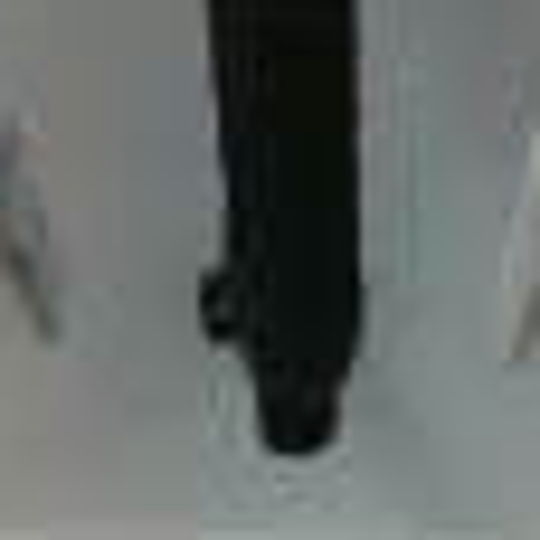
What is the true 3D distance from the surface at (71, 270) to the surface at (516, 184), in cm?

Approx. 13 cm.

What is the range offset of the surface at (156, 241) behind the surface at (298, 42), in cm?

Approx. 10 cm.

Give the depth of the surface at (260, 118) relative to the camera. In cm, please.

Approx. 19 cm.

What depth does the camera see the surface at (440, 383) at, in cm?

Approx. 30 cm.

